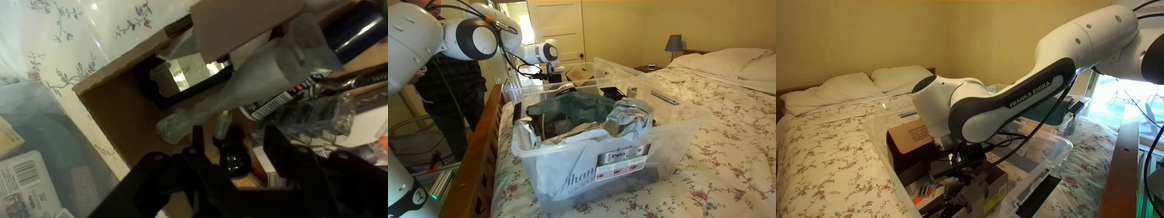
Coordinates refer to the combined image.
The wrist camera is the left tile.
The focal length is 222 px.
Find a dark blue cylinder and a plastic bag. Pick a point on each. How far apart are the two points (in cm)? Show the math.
Dark blue cylinder: at (354, 31), depth ≈ 15.5 cm
Plastic bag: at (257, 76), depth ≈ 15.9 cm
Difference in the image plane ≈ 7.3 cm
Depth difference = 15.9 − 15.5 = 0.4 cm
Distance = √(difference in the image plane² + depth difference²) = √(7.3² + 0.4²) = 7.3 cm
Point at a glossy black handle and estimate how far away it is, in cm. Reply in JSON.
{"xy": [235, 163], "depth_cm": 23.1}
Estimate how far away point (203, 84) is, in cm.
22.9
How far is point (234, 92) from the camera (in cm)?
17.1
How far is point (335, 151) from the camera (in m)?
0.122
